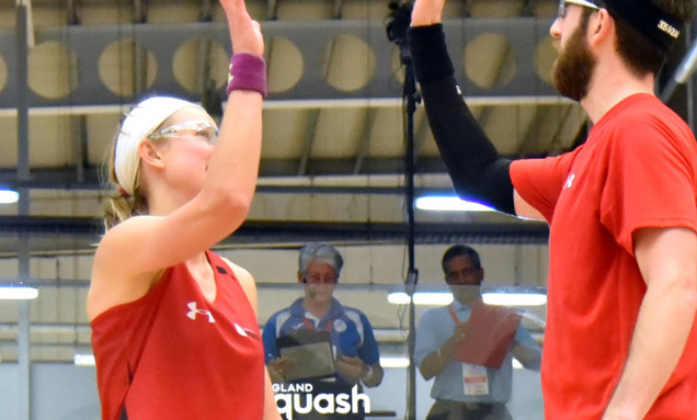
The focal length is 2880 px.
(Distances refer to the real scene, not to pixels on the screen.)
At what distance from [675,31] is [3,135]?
27618 mm

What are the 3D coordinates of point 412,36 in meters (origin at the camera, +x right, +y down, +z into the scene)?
(0.13, -0.34, 5.64)

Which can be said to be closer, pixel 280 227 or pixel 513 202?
pixel 513 202

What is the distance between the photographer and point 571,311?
15.3 ft

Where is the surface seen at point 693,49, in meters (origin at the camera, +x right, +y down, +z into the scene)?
(2.56, -1.19, 21.41)

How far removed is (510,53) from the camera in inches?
1142

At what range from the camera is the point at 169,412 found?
4.68 metres

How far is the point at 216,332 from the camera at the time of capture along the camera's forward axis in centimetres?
481

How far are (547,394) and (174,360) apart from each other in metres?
0.61

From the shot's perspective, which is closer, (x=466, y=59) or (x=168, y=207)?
(x=168, y=207)

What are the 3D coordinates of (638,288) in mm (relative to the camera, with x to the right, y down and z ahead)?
(460, 125, 4571)

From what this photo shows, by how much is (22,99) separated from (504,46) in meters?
4.87

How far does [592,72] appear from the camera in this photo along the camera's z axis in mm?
4977

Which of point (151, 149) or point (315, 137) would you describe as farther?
point (315, 137)

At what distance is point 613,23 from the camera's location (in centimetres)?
494

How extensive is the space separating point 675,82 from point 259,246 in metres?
8.55

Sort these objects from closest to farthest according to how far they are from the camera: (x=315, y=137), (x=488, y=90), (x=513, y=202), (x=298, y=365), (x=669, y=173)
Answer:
(x=669, y=173) < (x=513, y=202) < (x=298, y=365) < (x=488, y=90) < (x=315, y=137)

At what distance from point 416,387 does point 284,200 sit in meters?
23.8

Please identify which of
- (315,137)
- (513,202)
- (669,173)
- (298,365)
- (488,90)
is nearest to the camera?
(669,173)

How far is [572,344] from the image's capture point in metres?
4.62

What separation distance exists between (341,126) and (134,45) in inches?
218

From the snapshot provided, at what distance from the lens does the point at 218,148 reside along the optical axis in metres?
4.59

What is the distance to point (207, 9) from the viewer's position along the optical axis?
91.0 feet
